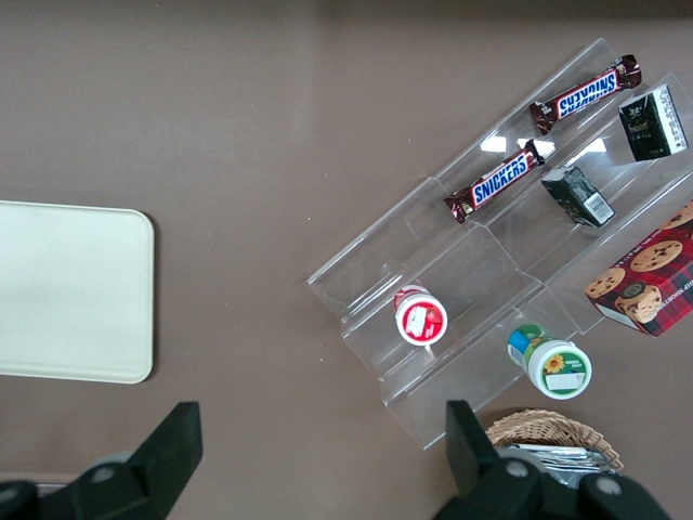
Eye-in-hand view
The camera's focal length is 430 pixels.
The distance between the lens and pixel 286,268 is 61.4 centimeters.
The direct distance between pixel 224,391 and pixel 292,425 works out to 11.3 centimeters.
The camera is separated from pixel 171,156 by 60.1 centimeters.
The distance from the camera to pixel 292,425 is 64.5 centimeters.
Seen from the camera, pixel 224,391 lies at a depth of 64.1 centimeters.
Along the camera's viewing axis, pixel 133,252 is 61.7 centimeters out.
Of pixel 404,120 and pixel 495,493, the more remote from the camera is pixel 404,120.
